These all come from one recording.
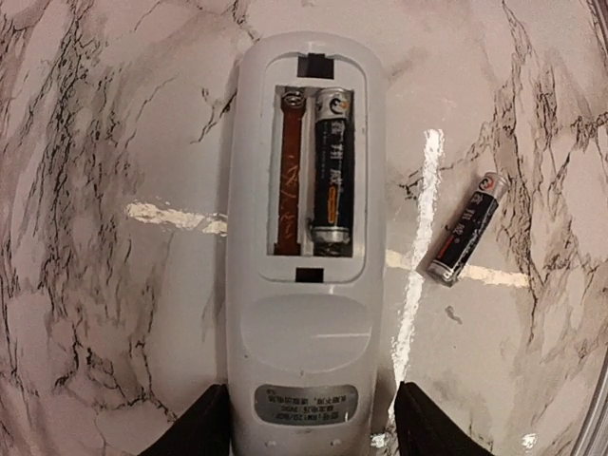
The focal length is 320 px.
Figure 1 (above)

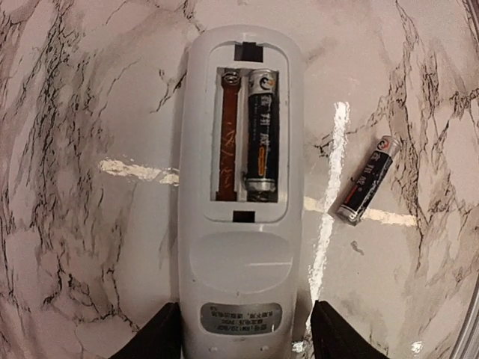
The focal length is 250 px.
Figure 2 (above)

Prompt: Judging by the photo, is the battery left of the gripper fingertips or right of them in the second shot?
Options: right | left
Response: right

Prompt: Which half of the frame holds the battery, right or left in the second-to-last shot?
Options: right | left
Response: right

